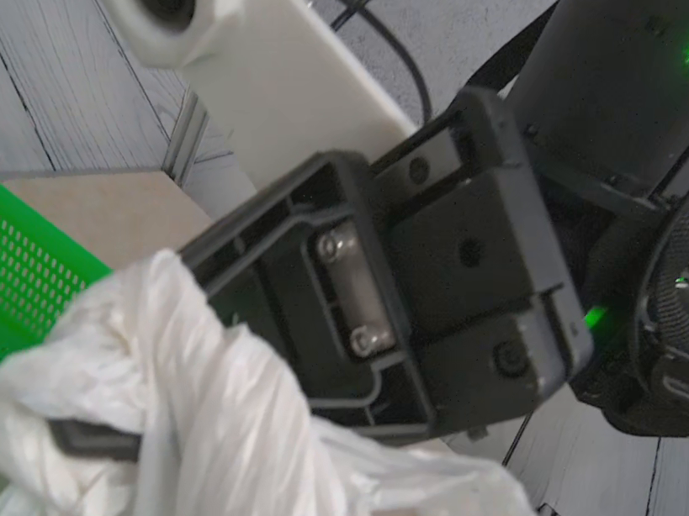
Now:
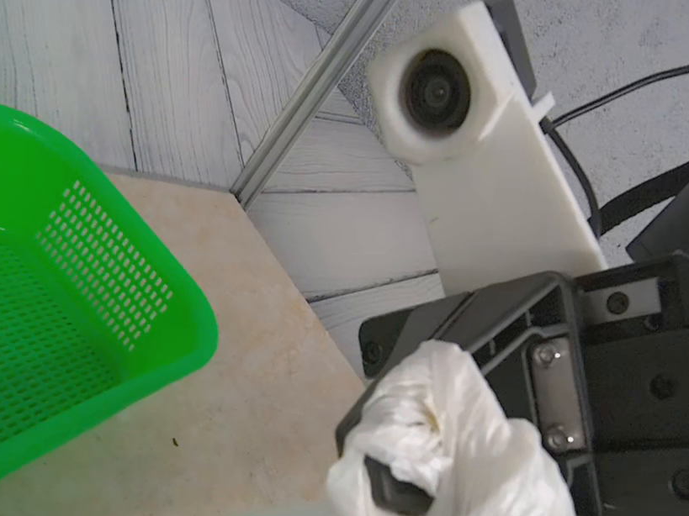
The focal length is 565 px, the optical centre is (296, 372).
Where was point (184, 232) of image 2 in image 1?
[115, 221]
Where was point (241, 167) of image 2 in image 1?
[166, 141]
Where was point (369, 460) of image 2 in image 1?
moved
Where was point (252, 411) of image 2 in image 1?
hidden
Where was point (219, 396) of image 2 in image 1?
hidden
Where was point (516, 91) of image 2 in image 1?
out of view
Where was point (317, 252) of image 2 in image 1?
hidden
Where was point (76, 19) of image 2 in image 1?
out of view
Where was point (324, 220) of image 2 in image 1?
hidden
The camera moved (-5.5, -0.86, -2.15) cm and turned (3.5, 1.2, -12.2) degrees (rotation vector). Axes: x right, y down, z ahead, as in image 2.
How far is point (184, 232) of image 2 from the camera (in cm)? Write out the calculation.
Match in image 1: (115, 221)
Lens distortion: small, but non-square pixels can throw off triangulation
Depth by eye ~ 70.7 cm
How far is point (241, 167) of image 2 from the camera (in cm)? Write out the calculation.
Match in image 1: (166, 141)
Lens distortion: small, but non-square pixels can throw off triangulation
Depth by eye ~ 87.4 cm
